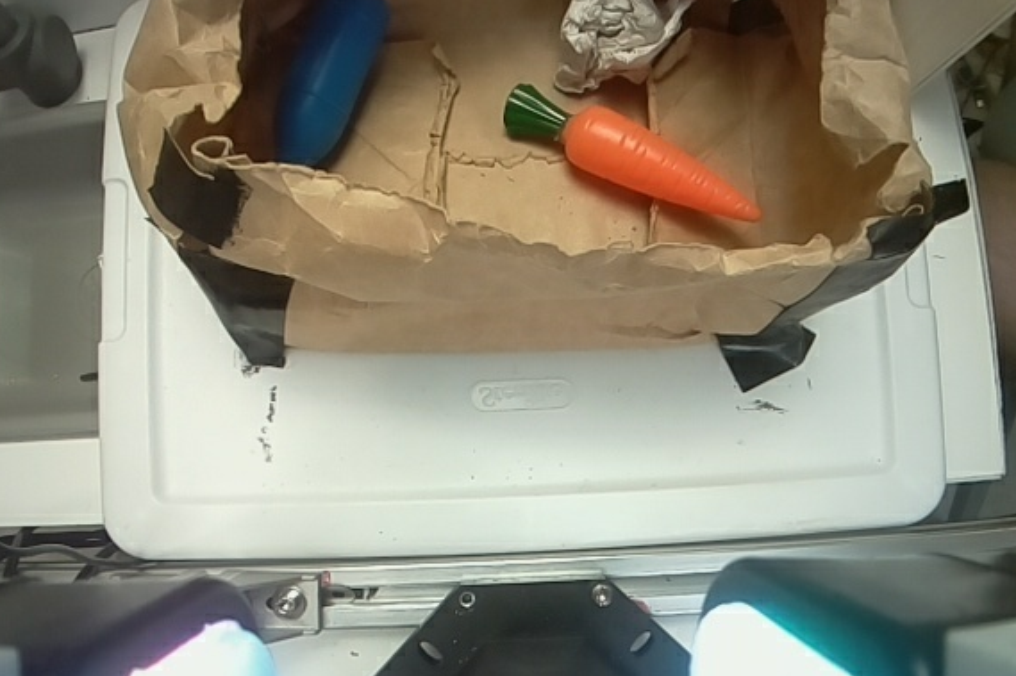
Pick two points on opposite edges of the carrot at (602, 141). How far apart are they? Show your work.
Real size ≈ 12.5 cm
Endpoints: (508, 101), (758, 208)
Size in the image = √((758 − 508)² + (208 − 101)²) = 272 px
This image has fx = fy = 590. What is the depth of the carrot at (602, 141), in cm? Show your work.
Depth = focal length × real size ÷ size in the image = 590 × 12.5 ÷ 272 = 27.1 cm
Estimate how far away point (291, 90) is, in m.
0.258
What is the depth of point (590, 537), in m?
0.276
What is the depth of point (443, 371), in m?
0.283
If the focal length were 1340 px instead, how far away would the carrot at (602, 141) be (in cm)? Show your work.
Depth = focal length × real size ÷ size in the image = 1340 × 12.5 ÷ 272 = 61.6 cm
